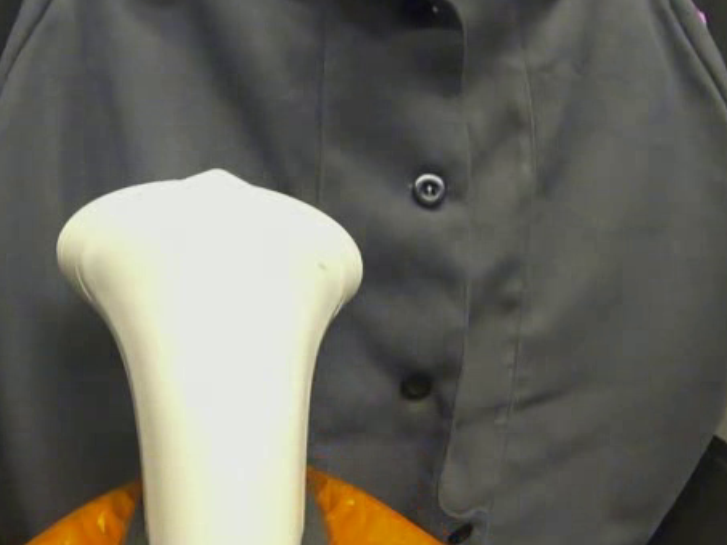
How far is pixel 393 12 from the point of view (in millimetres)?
234

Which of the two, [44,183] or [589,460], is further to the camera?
[589,460]

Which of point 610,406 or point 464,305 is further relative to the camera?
point 610,406

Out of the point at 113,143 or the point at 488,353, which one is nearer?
the point at 113,143

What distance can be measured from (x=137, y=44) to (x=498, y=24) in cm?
18.9

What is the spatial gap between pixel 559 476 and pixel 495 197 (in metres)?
0.188

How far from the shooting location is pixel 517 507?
27.3 centimetres

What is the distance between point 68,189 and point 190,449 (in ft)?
0.558

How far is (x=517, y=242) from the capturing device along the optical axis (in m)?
0.258

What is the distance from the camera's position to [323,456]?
0.252 meters

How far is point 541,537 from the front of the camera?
27.9 centimetres

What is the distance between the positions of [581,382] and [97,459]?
26.1cm

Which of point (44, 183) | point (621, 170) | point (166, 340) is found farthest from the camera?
point (621, 170)

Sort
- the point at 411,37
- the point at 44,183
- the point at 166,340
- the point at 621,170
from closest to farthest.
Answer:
the point at 166,340
the point at 44,183
the point at 411,37
the point at 621,170

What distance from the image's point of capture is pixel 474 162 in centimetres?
25.3

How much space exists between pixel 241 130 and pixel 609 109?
20.7cm

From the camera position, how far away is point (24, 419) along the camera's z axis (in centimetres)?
20.6

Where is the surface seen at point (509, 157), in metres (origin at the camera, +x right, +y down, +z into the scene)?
(0.077, -0.065, 0.256)

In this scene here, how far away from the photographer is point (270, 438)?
11.2cm

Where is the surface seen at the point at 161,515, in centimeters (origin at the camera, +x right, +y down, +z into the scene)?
(-4.2, 6.4, 10.0)

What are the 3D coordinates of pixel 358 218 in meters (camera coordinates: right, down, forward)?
(-0.002, -0.029, 0.245)

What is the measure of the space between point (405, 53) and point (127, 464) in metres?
0.274

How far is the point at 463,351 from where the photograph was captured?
0.830 feet
